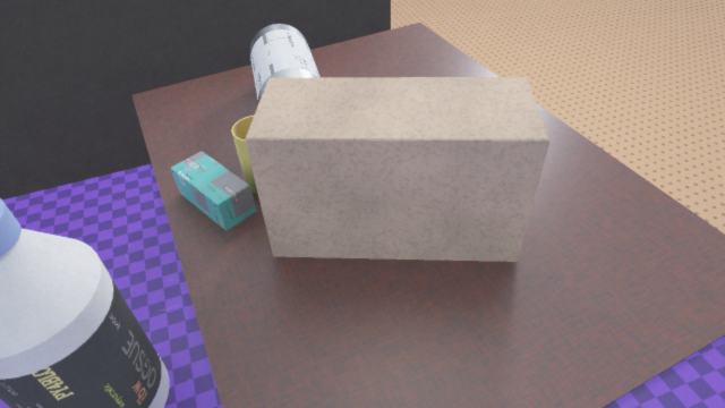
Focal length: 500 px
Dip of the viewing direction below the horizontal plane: 43°
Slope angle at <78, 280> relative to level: 55°
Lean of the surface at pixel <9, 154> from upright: 0°
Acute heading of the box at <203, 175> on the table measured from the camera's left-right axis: 43°
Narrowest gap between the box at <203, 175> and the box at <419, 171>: 2.3 cm
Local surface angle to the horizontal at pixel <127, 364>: 90°
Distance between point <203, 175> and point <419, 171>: 18.7 cm
